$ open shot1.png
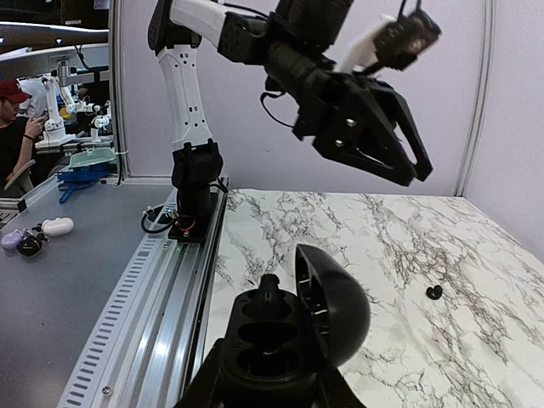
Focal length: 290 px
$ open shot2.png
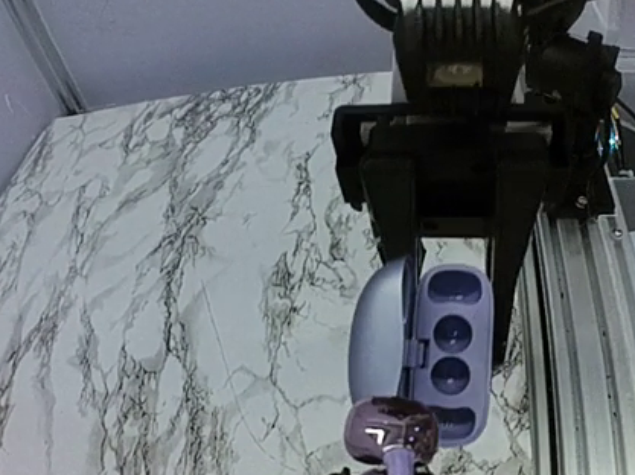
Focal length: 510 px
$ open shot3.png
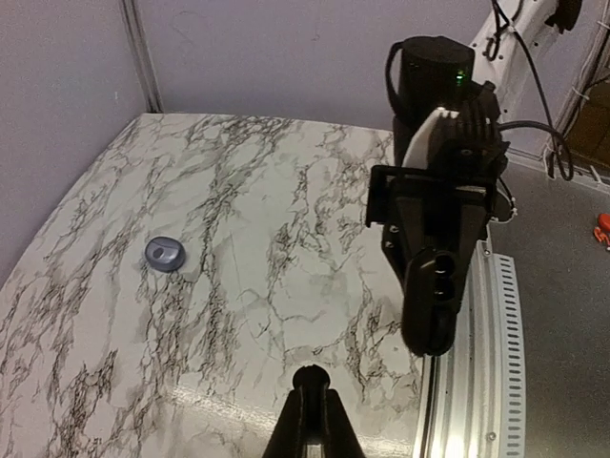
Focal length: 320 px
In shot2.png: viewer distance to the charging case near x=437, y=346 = 16 centimetres
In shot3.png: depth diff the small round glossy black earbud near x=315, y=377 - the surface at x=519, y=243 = -37 centimetres
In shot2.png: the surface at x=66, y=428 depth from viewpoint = 42 centimetres
